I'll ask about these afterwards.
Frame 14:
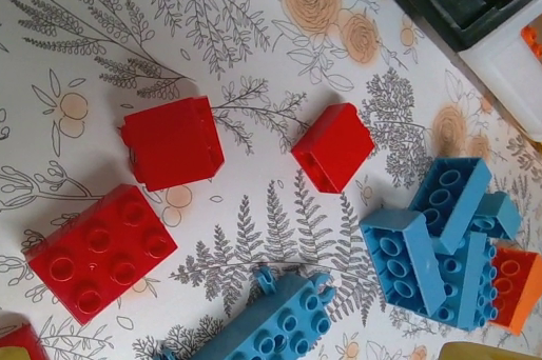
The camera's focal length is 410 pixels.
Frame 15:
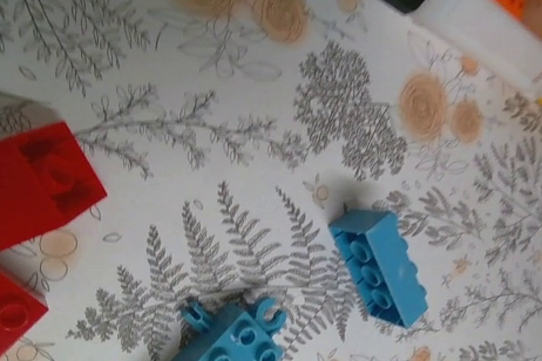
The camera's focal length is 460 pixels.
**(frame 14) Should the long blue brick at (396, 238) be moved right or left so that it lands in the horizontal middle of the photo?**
left

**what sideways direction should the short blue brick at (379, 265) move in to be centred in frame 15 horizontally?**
left

